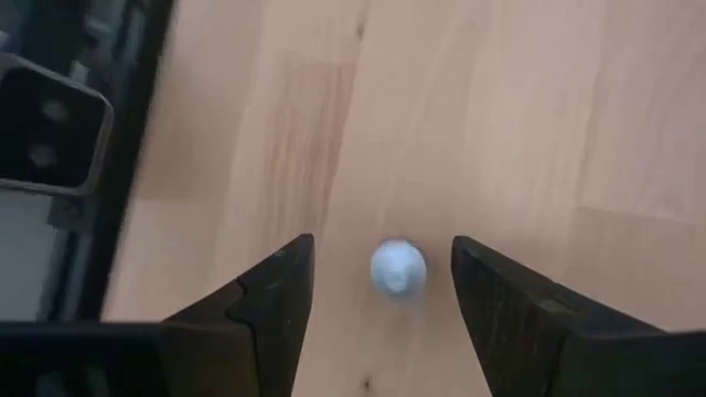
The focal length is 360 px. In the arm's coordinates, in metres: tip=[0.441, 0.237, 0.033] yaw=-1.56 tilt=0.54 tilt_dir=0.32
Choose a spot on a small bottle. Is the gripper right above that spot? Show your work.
Small bottle: pixel (398, 265)
Spot straight below the gripper: (393, 259)
Offset right in the image ≈ 0.002 m
Offset up in the image ≈ -0.001 m
Image right, in the arm's axes = (cos(yaw), sin(yaw)) = (cos(-1.56), sin(-1.56)) = (0.011, -1.000)
Image up, in the arm's axes = (-sin(yaw), cos(yaw)) = (1.000, 0.011)
Move = offset right * image right + offset up * image up = 0.002 * (0.011, -1.000) + (-0.001) * (1.000, 0.011) = (-0.001, -0.002) m
Goal = tip + move = (0.441, 0.237) + (-0.001, -0.002) = (0.440, 0.235) m
Distance to move = sqrt((-0.001)^2 + (-0.002)^2) = 0.002 m
Lined up (within 0.02 m)? 0.002 < 0.02, so yes
